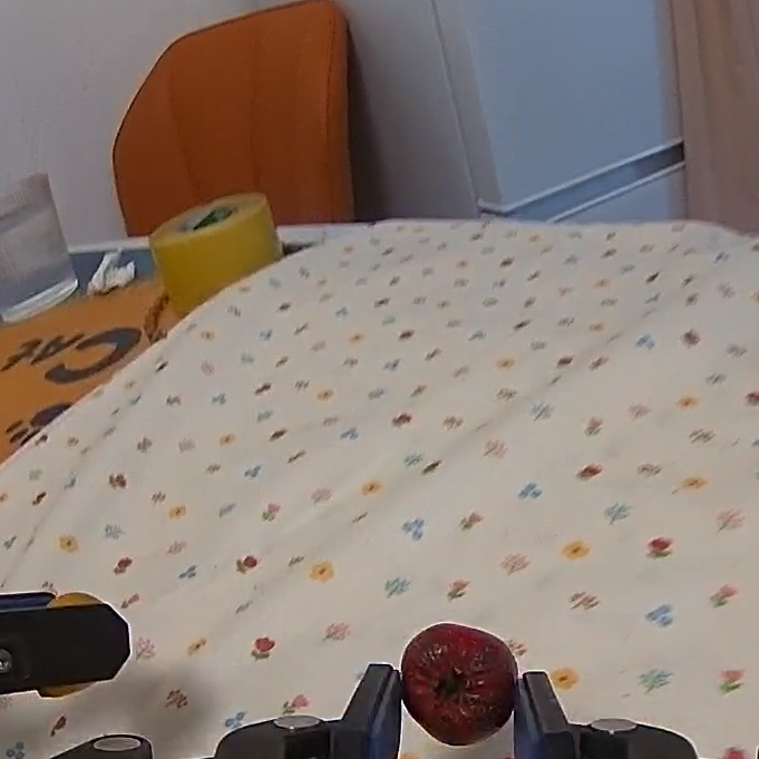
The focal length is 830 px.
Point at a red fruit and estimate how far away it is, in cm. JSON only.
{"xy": [460, 675], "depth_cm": 14.1}
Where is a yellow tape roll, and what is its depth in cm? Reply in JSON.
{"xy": [219, 243], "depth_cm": 46.7}
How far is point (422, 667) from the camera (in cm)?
14.1
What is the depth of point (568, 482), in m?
0.286
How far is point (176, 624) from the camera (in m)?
0.262
